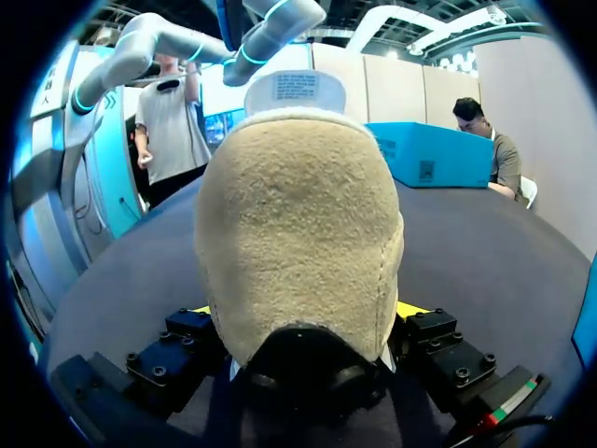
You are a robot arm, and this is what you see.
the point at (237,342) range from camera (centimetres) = 6
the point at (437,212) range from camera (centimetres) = 27
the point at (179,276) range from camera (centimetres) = 17
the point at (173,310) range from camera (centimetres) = 13
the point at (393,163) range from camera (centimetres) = 44
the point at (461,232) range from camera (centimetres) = 21
